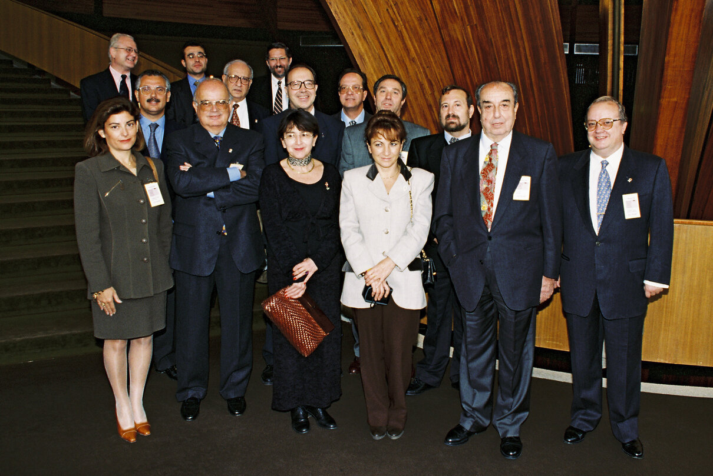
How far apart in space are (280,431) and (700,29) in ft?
11.1

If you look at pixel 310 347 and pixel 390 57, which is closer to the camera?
pixel 310 347

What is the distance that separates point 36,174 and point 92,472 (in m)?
4.33

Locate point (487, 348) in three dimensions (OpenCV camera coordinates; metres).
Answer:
(0.68, 0.58, 2.95)

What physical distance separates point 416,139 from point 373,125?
0.78 m

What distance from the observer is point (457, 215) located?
2.89 meters

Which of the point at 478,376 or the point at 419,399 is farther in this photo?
the point at 419,399

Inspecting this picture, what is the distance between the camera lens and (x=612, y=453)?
2859 mm

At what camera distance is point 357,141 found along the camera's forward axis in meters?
3.55

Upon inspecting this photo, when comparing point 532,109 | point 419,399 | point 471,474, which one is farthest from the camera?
point 532,109

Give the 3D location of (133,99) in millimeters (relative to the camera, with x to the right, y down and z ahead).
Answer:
(-1668, -1040, 4230)

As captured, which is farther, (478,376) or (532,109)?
(532,109)

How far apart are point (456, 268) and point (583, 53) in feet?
29.3

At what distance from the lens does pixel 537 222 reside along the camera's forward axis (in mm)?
2773

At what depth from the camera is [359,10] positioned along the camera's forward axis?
15.4ft

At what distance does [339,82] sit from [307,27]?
8.04 metres

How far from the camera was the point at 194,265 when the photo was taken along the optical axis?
315cm

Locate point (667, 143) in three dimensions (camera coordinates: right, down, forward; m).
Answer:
(2.03, -0.62, 3.70)

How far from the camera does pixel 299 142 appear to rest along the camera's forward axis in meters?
2.94

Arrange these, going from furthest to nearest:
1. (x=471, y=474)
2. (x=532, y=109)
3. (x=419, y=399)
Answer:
(x=532, y=109) → (x=419, y=399) → (x=471, y=474)

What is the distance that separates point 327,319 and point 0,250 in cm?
357

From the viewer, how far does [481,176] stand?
2.86 metres

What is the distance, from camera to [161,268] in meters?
3.01
